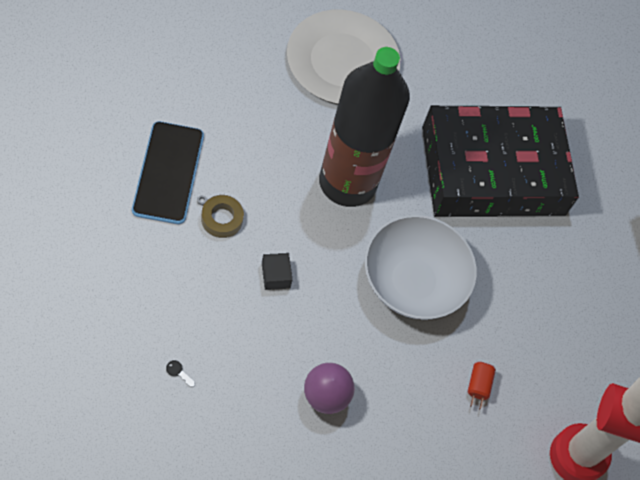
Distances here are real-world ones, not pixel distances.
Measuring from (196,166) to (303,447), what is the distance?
43.6 cm

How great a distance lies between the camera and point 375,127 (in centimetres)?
141.1

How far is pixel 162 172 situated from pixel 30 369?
337mm

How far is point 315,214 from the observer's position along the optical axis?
159.2 centimetres

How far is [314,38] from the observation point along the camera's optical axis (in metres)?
1.721

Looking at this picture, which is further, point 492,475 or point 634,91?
point 634,91

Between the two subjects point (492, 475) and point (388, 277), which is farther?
point (388, 277)

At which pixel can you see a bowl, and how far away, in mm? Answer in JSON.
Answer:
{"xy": [420, 267], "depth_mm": 1572}

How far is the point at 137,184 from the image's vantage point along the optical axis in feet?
5.145

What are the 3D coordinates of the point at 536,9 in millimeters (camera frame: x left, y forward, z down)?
(-356, 1815, -379)

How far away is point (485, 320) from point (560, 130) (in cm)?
31.4

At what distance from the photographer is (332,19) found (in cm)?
173.6

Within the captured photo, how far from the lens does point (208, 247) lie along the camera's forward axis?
5.074 feet

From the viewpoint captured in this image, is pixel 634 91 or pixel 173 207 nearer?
pixel 173 207

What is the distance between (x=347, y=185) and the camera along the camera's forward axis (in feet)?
5.085

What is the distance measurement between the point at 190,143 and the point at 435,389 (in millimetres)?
499

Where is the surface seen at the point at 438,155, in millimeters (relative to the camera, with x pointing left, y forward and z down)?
(-171, 1591, -122)

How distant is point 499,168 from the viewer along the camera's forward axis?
1.595m

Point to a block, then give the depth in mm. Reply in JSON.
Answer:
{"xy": [276, 271], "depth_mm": 1512}
